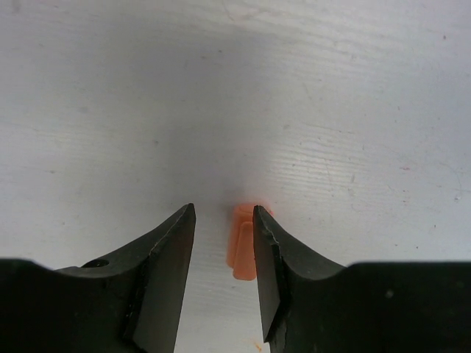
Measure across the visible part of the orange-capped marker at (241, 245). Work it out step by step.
Actual size ≈ 4.6 cm
Opposite edges: (241, 279), (242, 204)
Size in the image = √((242 - 241)² + (279 - 204)²) = 75 px
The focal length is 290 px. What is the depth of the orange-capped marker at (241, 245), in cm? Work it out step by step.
Distance = focal length × actual size / size in the image = 290 × 4.6 / 75 = 17.8 cm
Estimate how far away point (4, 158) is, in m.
0.164
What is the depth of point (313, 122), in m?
0.155
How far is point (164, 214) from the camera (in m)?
0.177
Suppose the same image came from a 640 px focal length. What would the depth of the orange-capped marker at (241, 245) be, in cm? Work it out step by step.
Distance = focal length × actual size / size in the image = 640 × 4.6 / 75 = 39.3 cm
